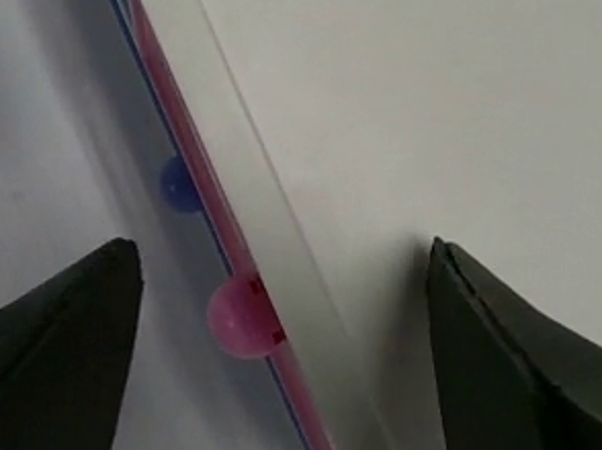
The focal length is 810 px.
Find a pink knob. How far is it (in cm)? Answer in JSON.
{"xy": [242, 316], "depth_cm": 17.4}
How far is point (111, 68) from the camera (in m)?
0.297
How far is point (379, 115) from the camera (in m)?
0.147
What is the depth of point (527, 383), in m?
0.083
